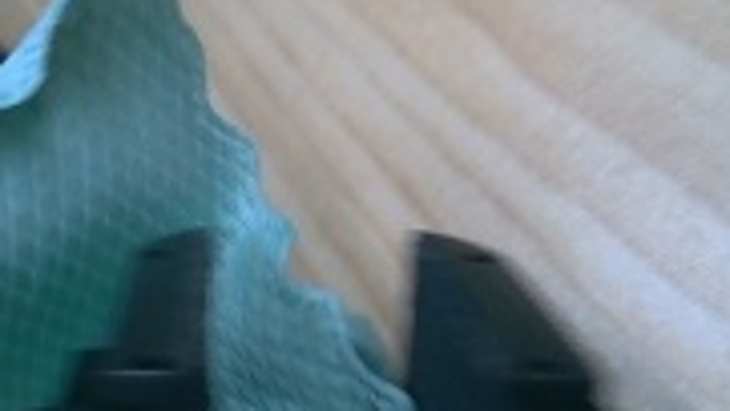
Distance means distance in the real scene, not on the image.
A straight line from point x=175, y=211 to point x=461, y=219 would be 44 mm long.
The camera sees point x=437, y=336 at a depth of 92 mm.
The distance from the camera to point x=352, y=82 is 161 mm.
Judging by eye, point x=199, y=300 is 87 mm from the camera.
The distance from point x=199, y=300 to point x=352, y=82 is 82 mm.
